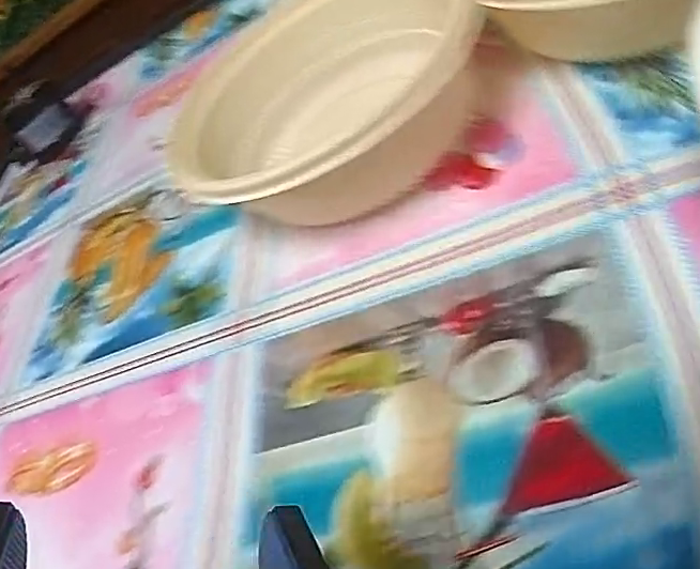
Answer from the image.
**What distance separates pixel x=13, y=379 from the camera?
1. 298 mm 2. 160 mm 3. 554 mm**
1

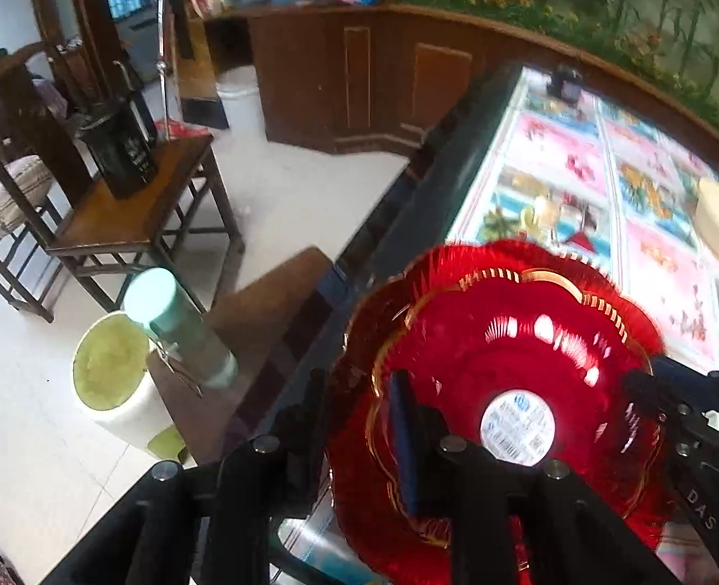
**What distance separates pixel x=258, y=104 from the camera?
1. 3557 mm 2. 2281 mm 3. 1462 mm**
3

